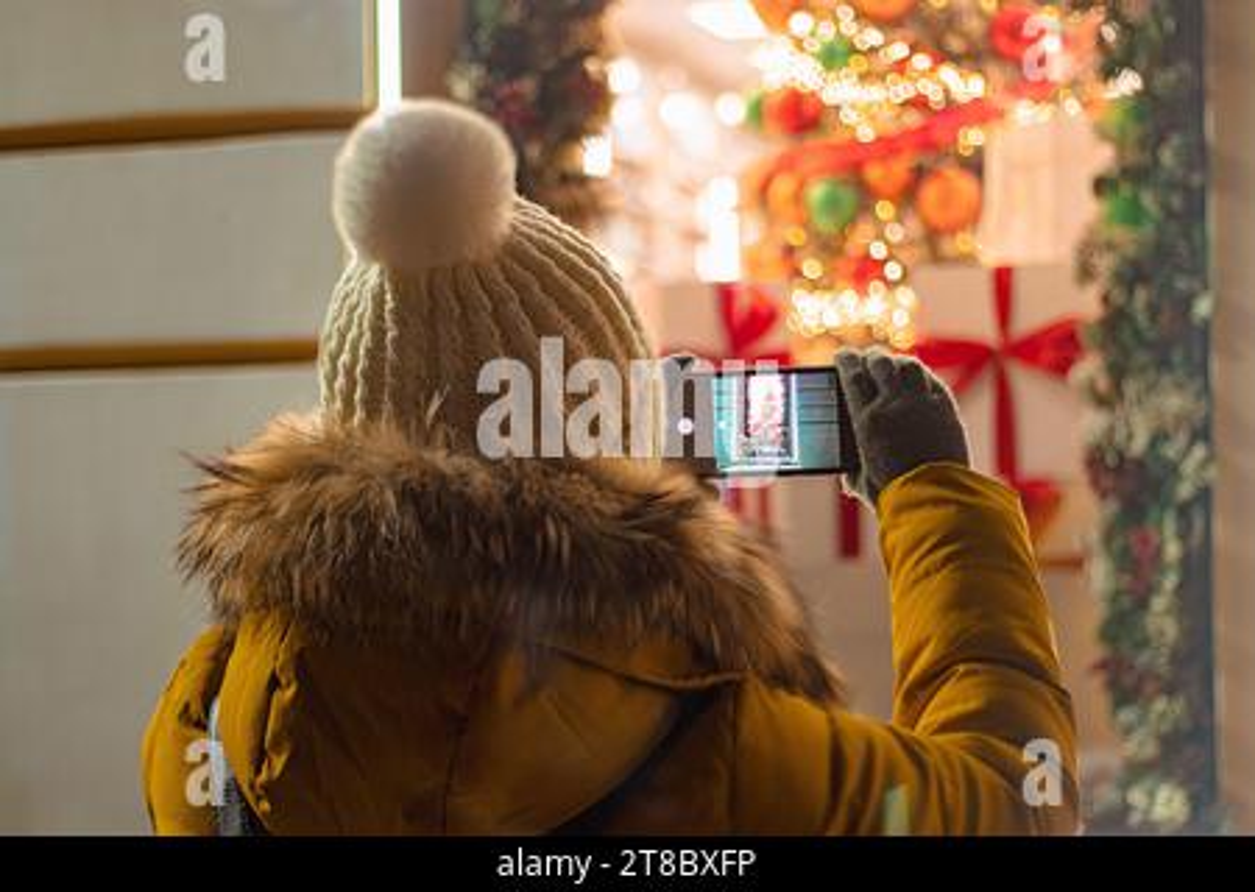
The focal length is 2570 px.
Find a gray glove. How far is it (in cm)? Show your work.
Position in the image: (896, 419)
Endpoints: (871, 349), (916, 466)
Apparent span = √((916 - 871)² + (466 - 349)²) = 125 px
Physical span ≈ 9.4 cm
Depth = focal length · physical span / apparent span = 2570 · 9.4 / 125 = 193.3 cm
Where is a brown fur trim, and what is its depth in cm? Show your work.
Position in the image: (486, 550)
Endpoints: (196, 505), (799, 600)
Apparent span = √((799 - 196)² + (600 - 505)²) = 610 px
Physical span ≈ 41.7 cm
Depth = focal length · physical span / apparent span = 2570 · 41.7 / 610 = 175.7 cm
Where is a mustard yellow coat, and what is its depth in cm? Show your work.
Position in the image: (595, 653)
Endpoints: (210, 628), (1063, 695)
Apparent span = √((1063 - 210)² + (695 - 628)²) = 856 px
Physical span ≈ 58.4 cm
Depth = focal length · physical span / apparent span = 2570 · 58.4 / 856 = 175.3 cm
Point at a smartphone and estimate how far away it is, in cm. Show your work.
Position in the image: (759, 422)
Endpoints: (667, 413), (852, 430)
Apparent span = √((852 - 667)² + (430 - 413)²) = 186 px
Physical span ≈ 14.4 cm
Depth = focal length · physical span / apparent span = 2570 · 14.4 / 186 = 199.0 cm
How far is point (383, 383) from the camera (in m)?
1.797
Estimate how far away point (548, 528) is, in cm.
174.8
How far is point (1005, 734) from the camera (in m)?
1.823
